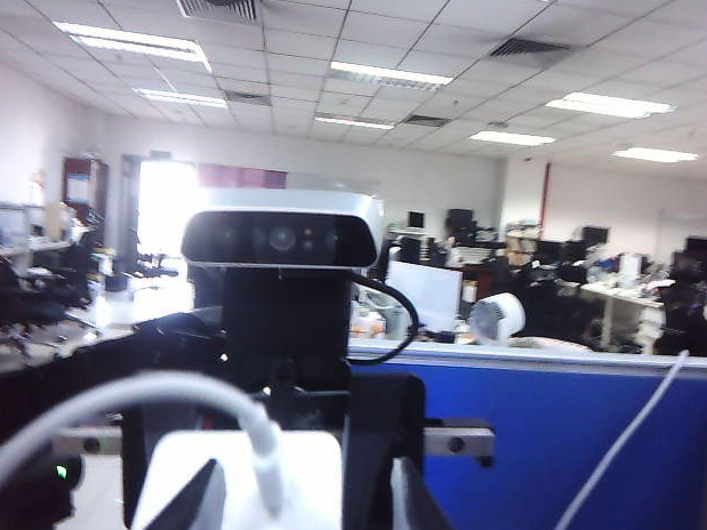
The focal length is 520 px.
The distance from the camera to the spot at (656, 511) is 71.1 centimeters.
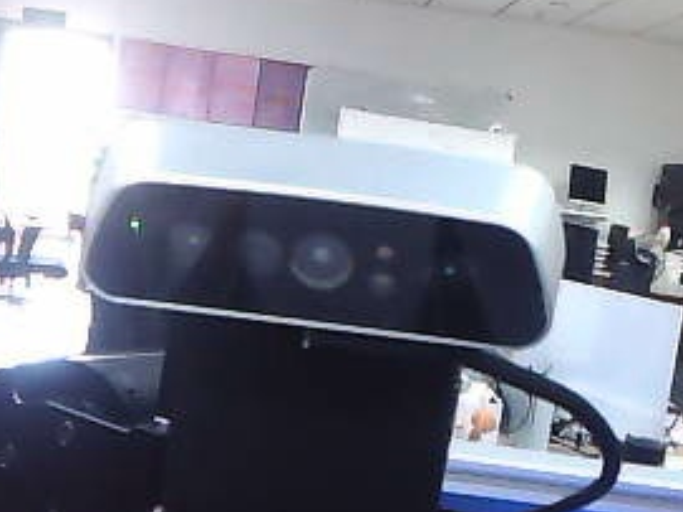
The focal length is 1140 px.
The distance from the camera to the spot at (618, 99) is 713.5 centimeters.
